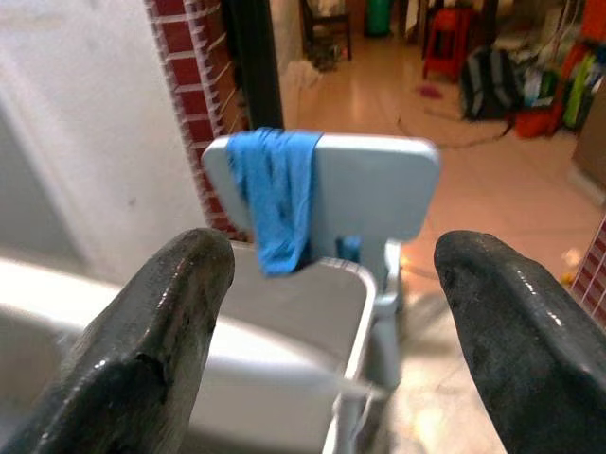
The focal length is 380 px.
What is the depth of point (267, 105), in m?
0.87
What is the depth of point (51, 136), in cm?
73.0
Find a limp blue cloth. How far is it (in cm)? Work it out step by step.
Pixel: (276, 194)
Endpoints: (265, 274), (274, 130)
Size in the image = √((274 − 265)² + (274 − 130)²) = 144 px
Actual size ≈ 24.8 cm
Depth = focal length × actual size / size in the image = 380 × 24.8 / 144 = 65.4 cm
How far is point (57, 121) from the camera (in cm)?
71.6
